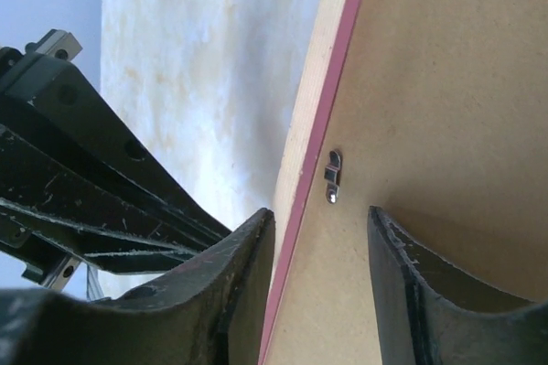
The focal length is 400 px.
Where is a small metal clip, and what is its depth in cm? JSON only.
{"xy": [332, 171], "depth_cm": 17.1}
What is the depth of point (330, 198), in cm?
17.6
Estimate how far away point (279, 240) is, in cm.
19.5
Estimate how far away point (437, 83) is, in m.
0.130
